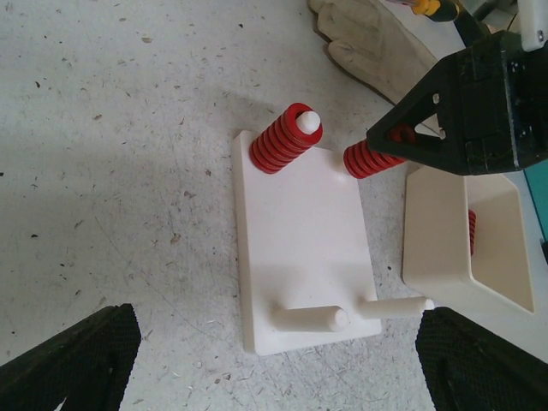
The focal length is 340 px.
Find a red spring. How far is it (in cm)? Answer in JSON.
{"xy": [282, 141], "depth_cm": 21.3}
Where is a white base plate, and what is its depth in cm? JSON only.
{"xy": [303, 248], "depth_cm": 25.1}
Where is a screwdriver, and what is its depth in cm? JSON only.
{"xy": [443, 14], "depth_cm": 55.6}
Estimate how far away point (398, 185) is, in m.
0.369
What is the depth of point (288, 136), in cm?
20.8
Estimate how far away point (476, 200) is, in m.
0.401
